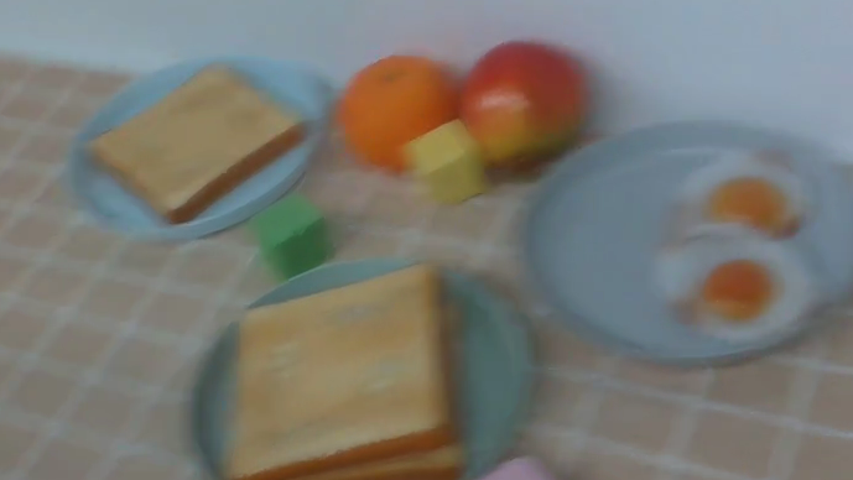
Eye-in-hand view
If you measured both the yellow cube seen at (x=442, y=152) and the fried egg seen at (x=734, y=278), which would turn out narrower? yellow cube
To get the sandwich seen at (x=212, y=134) to the horizontal middle of the wrist-camera image, which way does it need to be moved sideways? right
On the screen, to get to the yellow cube seen at (x=442, y=152), which vertical direction does the mint-teal plate seen at (x=492, y=344) need to take? up
vertically in the picture, does the mint-teal plate seen at (x=492, y=344) go down or up to reach the sandwich seen at (x=212, y=134)? up
With the gripper camera view in mind, would the sandwich seen at (x=212, y=134) be narrower than 0.3 meters? yes
